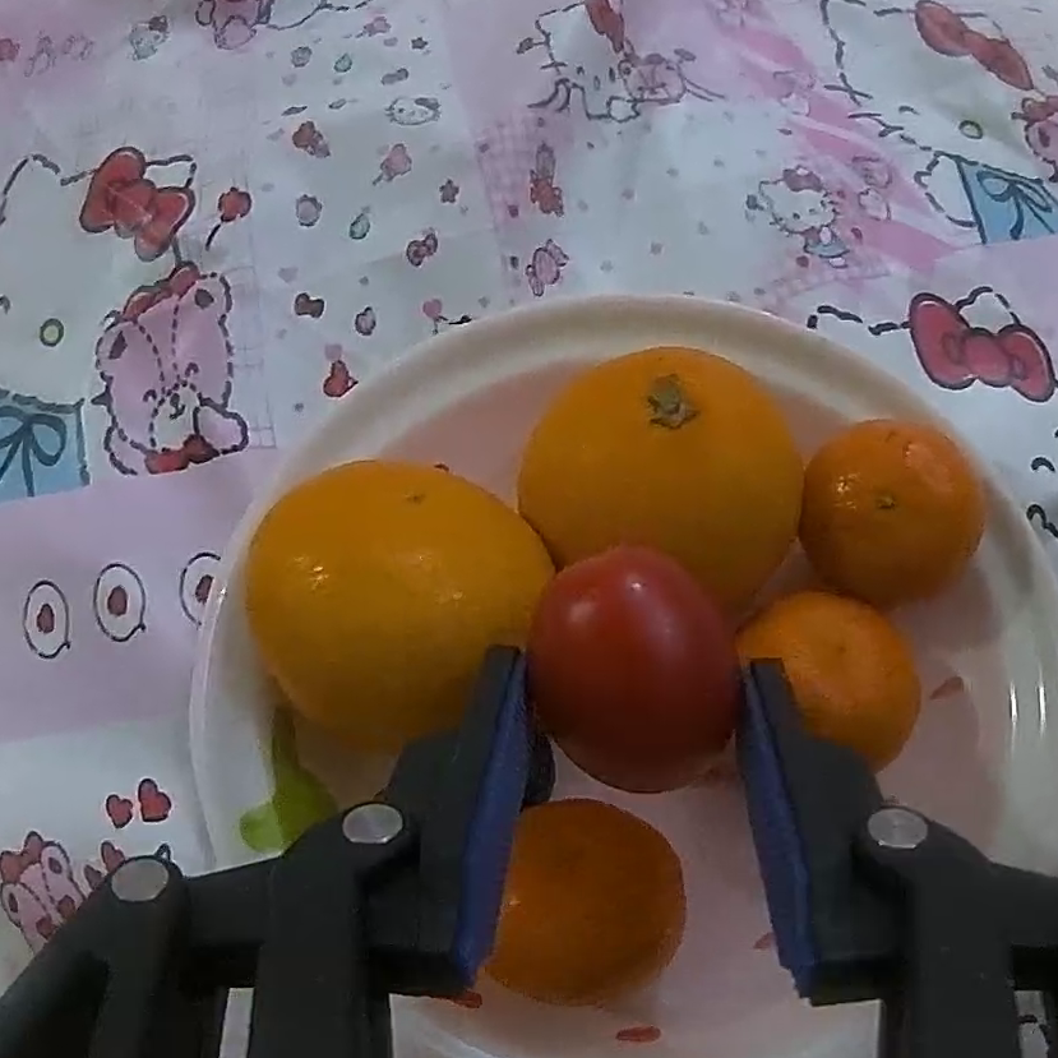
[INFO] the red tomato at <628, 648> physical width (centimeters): 3.0
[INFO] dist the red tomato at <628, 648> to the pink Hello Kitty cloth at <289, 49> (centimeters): 25.3
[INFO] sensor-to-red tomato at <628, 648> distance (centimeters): 10.8
